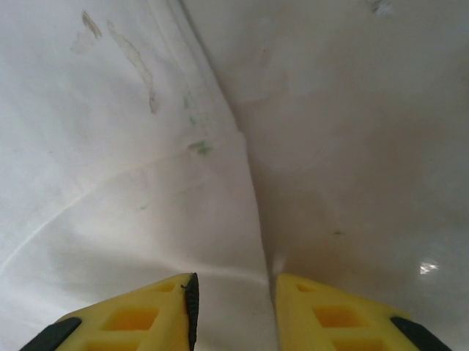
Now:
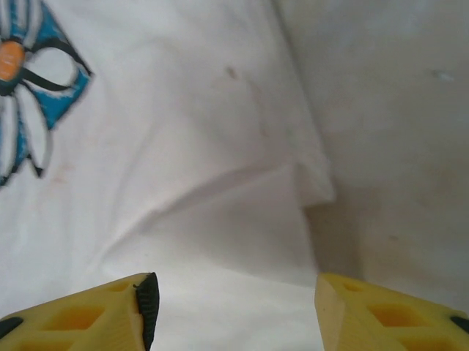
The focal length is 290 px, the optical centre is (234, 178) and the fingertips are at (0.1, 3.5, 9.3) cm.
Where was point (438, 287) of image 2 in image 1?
[391, 287]
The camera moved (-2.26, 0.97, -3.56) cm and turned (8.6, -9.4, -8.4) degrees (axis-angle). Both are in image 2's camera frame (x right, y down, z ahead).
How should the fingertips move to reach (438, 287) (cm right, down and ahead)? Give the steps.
In image 1: (391, 287)
Lens distortion: small
Without the rotation = (391, 287) rotated by (-8.6, 9.4, 8.4) degrees = (451, 387)
Parallax in y = 387 - 287 = 100 px
Pixels from centre = 387 - 178 = 209 px
Depth = (focal length × move down - pixels from centre × move ahead) / parallax = (290 × 0.97 - 209 × (-3.56)) / 100 = (281.3 - (-744.04)) / 100 = 1025.34 / 100 = 10.3 cm
Right of the camera = (x - centre x) × depth / focal length = (438 - 234) × 10.3 / 290 = 7.2 cm
Down from the camera = (y - centre y) × depth / focal length = (287 - 178) × 10.3 / 290 = 3.9 cm
Offset = (right, down, depth) - fingertips = (7.2, 3.9, 10.3) - (0.1, 3.5, 9.3) = (7.1, 0.4, 1.0) cm
Would the fingertips close on that exact spot? no
